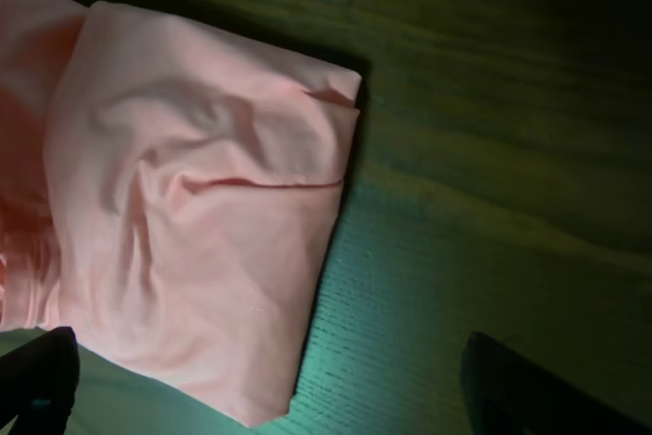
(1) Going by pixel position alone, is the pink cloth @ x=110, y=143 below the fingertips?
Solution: no
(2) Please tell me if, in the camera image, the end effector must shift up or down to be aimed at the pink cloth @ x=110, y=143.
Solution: up
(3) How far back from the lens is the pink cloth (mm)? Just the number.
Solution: 217
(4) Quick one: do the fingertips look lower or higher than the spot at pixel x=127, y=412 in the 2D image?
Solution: higher
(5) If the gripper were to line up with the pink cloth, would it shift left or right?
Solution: left
